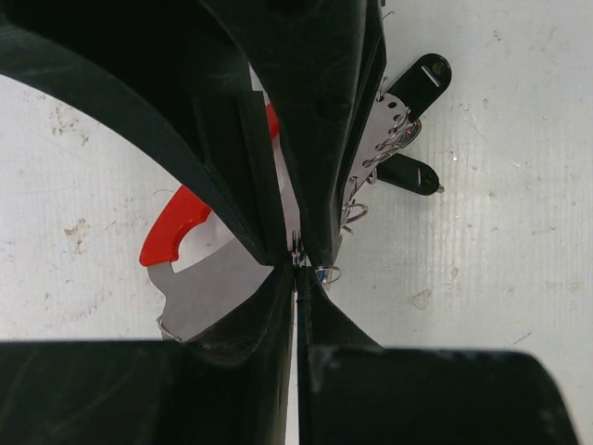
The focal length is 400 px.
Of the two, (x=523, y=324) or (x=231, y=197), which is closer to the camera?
(x=231, y=197)

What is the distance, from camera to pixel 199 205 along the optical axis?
0.19 meters

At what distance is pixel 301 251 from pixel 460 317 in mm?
132

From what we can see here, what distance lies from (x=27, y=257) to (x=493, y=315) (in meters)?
0.28

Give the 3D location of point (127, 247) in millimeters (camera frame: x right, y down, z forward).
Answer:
(-100, 15, 241)

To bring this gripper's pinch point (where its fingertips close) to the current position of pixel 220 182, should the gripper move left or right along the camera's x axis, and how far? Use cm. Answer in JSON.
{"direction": "left", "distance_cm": 2.1}

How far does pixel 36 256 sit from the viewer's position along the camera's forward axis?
0.25 meters

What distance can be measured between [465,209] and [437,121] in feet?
0.17

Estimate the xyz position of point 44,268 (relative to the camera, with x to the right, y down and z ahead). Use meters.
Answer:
(-0.153, 0.028, 0.247)

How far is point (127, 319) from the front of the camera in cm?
24.7

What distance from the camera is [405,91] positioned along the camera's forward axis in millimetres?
212

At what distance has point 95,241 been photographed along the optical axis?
0.795 ft

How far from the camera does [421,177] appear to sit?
0.714 ft

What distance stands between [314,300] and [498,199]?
162 mm

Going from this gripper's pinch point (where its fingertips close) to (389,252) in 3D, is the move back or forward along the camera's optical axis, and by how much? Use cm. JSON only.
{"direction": "forward", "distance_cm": 7.9}

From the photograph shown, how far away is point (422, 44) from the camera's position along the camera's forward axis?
213mm

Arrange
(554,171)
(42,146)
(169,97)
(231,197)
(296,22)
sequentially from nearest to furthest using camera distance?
(296,22) → (169,97) → (231,197) → (554,171) → (42,146)

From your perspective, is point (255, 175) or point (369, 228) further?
point (369, 228)

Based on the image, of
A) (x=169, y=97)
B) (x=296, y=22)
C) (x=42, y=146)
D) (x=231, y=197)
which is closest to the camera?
(x=296, y=22)

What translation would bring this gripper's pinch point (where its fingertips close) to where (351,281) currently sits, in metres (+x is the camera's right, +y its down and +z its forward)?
(0.032, 0.015, 0.083)

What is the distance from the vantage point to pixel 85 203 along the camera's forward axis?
0.788 ft

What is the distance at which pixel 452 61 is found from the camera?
0.699 ft

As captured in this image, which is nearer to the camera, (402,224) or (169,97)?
(169,97)

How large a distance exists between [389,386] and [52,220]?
0.860 feet

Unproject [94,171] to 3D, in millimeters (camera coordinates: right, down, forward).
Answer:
(-117, -29, 237)

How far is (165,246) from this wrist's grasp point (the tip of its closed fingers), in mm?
69

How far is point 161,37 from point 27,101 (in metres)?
0.20
